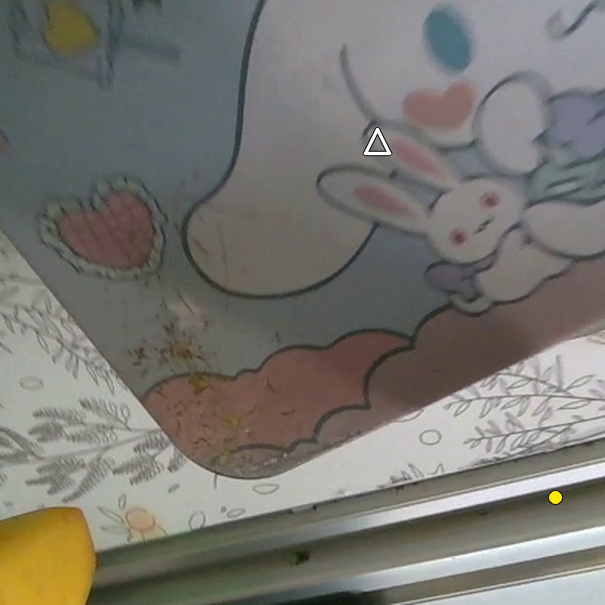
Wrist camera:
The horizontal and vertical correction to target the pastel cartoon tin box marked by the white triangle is 0.0 inches to the left and 2.3 inches up.
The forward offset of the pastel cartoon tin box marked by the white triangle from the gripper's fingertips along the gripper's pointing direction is 0.5 inches.
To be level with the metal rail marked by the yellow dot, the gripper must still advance 3.1 inches.
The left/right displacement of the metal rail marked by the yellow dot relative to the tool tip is 2.4 inches to the right.
